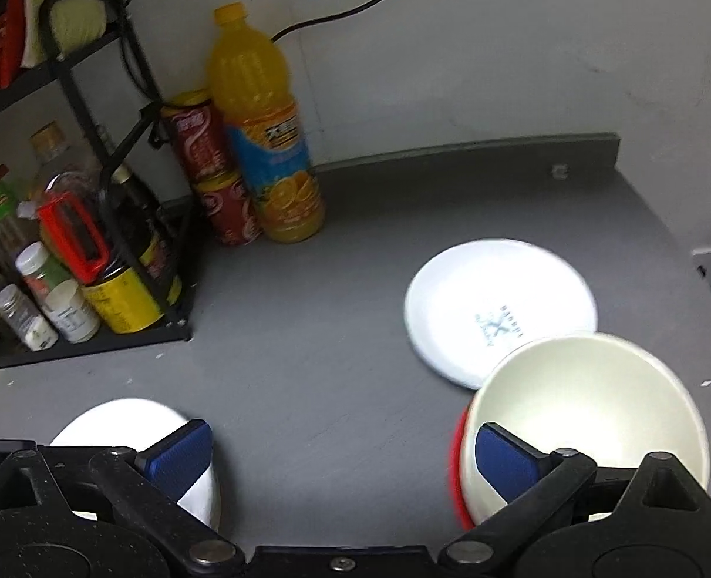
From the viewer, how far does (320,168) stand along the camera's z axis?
537 mm

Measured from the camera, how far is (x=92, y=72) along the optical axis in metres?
0.402

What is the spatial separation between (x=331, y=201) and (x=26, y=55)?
0.401m

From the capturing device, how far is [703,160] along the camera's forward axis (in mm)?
536

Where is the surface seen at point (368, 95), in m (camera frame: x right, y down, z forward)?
(0.016, -0.228, 0.479)

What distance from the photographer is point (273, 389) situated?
37.8 cm

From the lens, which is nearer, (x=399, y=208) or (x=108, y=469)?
(x=108, y=469)

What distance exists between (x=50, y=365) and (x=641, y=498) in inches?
23.11

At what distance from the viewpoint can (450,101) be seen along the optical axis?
0.488 metres

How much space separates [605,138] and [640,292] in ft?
0.825

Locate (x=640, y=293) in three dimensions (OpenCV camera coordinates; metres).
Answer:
(0.291, 0.000, 0.379)

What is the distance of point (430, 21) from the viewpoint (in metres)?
0.414

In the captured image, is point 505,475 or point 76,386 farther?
point 76,386

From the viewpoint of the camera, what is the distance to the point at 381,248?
48.2cm

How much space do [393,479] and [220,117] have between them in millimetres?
399

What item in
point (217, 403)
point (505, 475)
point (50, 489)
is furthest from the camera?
point (217, 403)

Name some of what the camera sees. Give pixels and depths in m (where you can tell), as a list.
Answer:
- orange juice bottle (265,150): 0.421 m
- small white plate (498,309): 0.391 m
- cream bowl (590,402): 0.251 m
- black rack (140,272): 0.365 m
- large white plate (119,420): 0.339 m
- red bowl (454,472)

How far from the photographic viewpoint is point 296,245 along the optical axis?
20.14 inches
